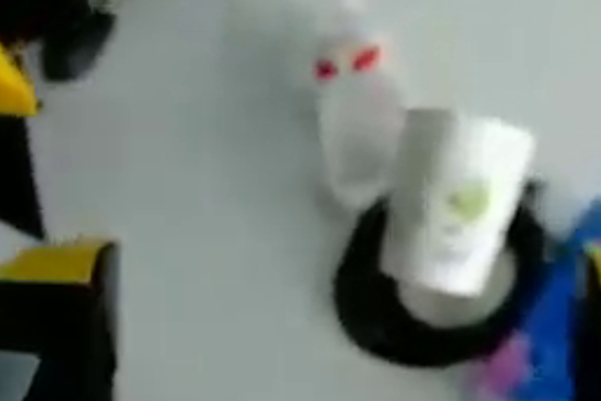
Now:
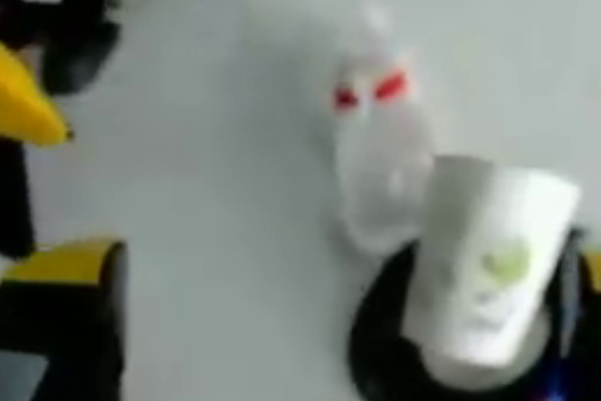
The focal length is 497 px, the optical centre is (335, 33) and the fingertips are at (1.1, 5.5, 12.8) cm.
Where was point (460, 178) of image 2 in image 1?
[425, 129]
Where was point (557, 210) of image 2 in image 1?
[515, 156]
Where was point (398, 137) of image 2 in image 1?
[374, 103]
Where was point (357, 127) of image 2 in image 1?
[337, 95]
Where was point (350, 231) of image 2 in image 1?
[334, 193]
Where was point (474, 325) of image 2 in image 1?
[442, 256]
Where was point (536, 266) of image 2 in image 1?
[497, 204]
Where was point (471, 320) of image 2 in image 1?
[439, 252]
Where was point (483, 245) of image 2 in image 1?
[448, 186]
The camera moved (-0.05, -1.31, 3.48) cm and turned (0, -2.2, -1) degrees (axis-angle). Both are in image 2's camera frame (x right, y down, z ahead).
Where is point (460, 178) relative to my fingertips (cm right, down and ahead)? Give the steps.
In image 1: (425, 129)
Lens distortion: too large to triangulate
Depth ≈ 18.8 cm
Right of the camera ≈ 5.0 cm
Down from the camera ≈ 5.8 cm
Offset = (right, down, depth) − fingertips = (5.0, 5.8, 18.8) − (1.1, 5.5, 12.8) = (3.9, 0.3, 6.0) cm
Would closing now pinch that exact spot? no
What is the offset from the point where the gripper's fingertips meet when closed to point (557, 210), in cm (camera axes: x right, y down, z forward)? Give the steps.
In image 1: (515, 156)
Lens distortion: too large to triangulate
Depth ≈ 17.4 cm
Right of the camera ≈ 8.8 cm
Down from the camera ≈ 7.1 cm
Offset = (right, down, depth) − fingertips = (8.8, 7.1, 17.4) − (1.1, 5.5, 12.8) = (7.7, 1.6, 4.6) cm
Would closing now pinch that exact spot? no
